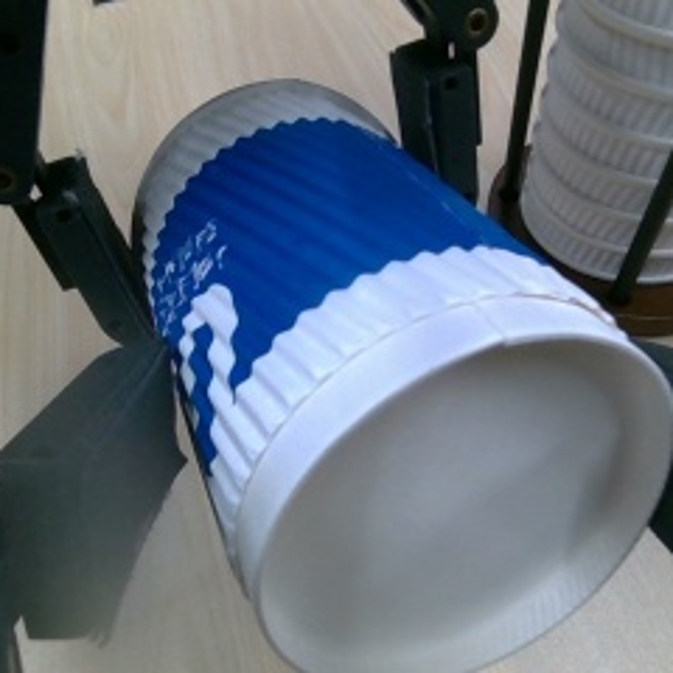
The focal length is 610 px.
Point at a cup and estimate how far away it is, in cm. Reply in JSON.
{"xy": [430, 405], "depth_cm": 6.5}
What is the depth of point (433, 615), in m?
0.082
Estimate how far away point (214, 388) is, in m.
0.072
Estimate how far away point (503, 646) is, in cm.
8.5
